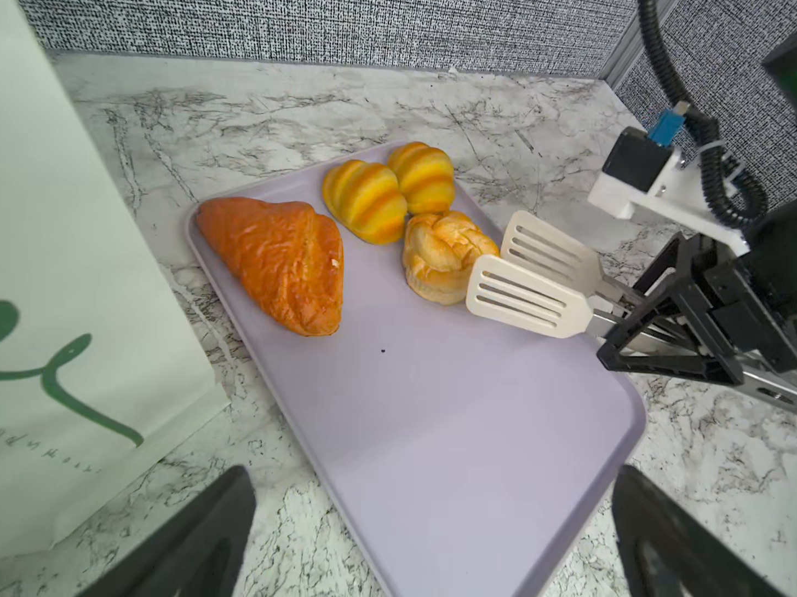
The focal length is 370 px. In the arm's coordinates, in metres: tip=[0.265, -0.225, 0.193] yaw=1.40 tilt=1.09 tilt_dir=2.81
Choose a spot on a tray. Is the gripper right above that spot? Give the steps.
Tray: at (466, 427)
Going straight down, the gripper lands at: (346, 524)
Error right in the picture ≈ 0.089 m
Error up in the picture ≈ 0.063 m
Picture right, in the arm's axes = (cos(yaw), sin(yaw)) = (cos(1.40), sin(1.40)) = (0.170, 0.985)
Picture up, in the arm's axes = (-sin(yaw), cos(yaw)) = (-0.985, 0.170)
Move = error right · picture right + error up · picture up = 0.089 · (0.170, 0.985) + 0.063 · (-0.985, 0.170) = (-0.047, 0.098) m
New position = tip + move = (0.265, -0.225) + (-0.047, 0.098) = (0.218, -0.127) m
Distance to move = √((-0.047)² + 0.098²) = 0.109 m
Lined up (within 0.02 m)? 0.109 ≥ 0.02, so no
